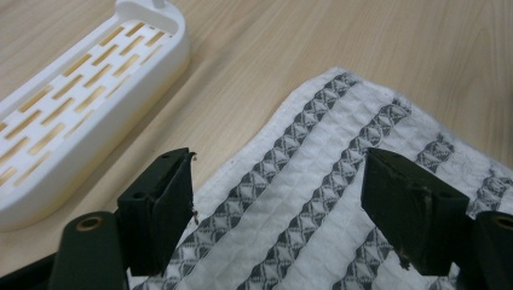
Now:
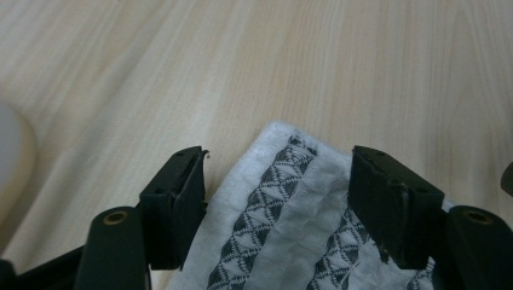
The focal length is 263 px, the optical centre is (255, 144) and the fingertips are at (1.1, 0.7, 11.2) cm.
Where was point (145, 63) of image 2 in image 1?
[257, 24]
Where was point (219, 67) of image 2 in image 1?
[303, 34]
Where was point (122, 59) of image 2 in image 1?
[244, 20]
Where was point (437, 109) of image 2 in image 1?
[452, 83]
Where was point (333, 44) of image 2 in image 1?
[382, 33]
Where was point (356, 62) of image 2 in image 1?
[396, 46]
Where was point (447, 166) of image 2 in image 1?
[452, 115]
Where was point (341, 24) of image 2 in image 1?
[390, 23]
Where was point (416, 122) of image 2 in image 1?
[434, 87]
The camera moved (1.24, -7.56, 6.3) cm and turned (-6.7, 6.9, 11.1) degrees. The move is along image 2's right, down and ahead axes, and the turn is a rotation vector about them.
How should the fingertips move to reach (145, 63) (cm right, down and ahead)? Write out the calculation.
In image 1: (257, 24)
Lens distortion: small
With the camera's turn undone = (257, 24) rotated by (6.7, -6.9, -11.1) degrees = (196, -12)
Parallax in y = -12 - 63 = -75 px
Pixels from centre = -12 - 144 = -156 px
Depth = (focal length * move down - pixels from centre * move ahead) / parallax = (263 * (-7.56) - (-156) * 6.3) / (-75) = (-1988.28 - (-982.8)) / (-75) = -1005.48 / (-75) = 13.4 cm
Right of the camera = (x - centre x) * depth / focal length = (145 - 255) * 13.4 / 263 = -5.6 cm
Down from the camera = (y - centre y) * depth / focal length = (63 - 144) * 13.4 / 263 = -4.1 cm
From the fingertips = (right, down, depth) - fingertips = (-5.6, -4.1, 13.4) - (1.1, 0.7, 11.2) = (-6.7, -4.8, 2.2) cm
Between the fingers? no
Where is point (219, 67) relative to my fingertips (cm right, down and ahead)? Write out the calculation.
In image 1: (303, 34)
Lens distortion: small
With the camera's turn undone = (303, 34) rotated by (6.7, -6.9, -11.1) degrees = (247, -7)
Parallax in y = -7 - 67 = -74 px
Pixels from centre = -7 - 144 = -151 px
Depth = (focal length * move down - pixels from centre * move ahead) / parallax = (263 * (-7.56) - (-151) * 6.3) / (-74) = (-1988.28 - (-951.3)) / (-74) = -1036.98 / (-74) = 14.0 cm
Right of the camera = (x - centre x) * depth / focal length = (219 - 255) * 14.0 / 263 = -1.9 cm
Down from the camera = (y - centre y) * depth / focal length = (67 - 144) * 14.0 / 263 = -4.1 cm
From the fingertips = (right, down, depth) - fingertips = (-1.9, -4.1, 14.0) - (1.1, 0.7, 11.2) = (-3.0, -4.8, 2.8) cm
Between the fingers? no
